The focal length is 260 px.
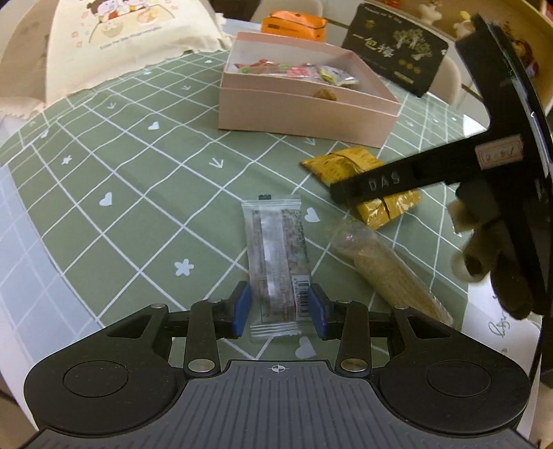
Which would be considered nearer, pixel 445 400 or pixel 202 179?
pixel 445 400

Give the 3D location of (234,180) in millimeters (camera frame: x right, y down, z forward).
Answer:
(-36, -42, 218)

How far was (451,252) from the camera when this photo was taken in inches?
8.57

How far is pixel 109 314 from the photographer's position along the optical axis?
0.137 m

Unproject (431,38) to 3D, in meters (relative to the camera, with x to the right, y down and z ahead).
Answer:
(0.334, -0.410, 0.367)

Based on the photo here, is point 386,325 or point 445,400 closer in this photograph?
point 445,400

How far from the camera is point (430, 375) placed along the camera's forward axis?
4.9 cm

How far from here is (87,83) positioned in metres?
0.287

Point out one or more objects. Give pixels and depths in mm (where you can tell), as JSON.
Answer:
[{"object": "table", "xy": [138, 193], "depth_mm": 194}, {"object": "pink cardboard box", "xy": [304, 110], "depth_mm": 243}, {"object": "long clear-wrapped snack bar", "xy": [275, 266]}, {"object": "yellow foil packet", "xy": [340, 165], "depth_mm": 227}]

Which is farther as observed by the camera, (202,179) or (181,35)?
(181,35)

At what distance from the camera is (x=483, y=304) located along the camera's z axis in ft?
0.616

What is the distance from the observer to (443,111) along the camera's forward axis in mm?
453

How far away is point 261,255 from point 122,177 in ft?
0.478

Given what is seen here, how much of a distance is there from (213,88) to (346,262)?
0.932ft

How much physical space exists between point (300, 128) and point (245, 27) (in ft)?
1.900

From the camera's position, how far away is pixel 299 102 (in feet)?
0.769

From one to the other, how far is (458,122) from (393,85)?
0.555 ft

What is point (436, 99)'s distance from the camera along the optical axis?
48.0cm
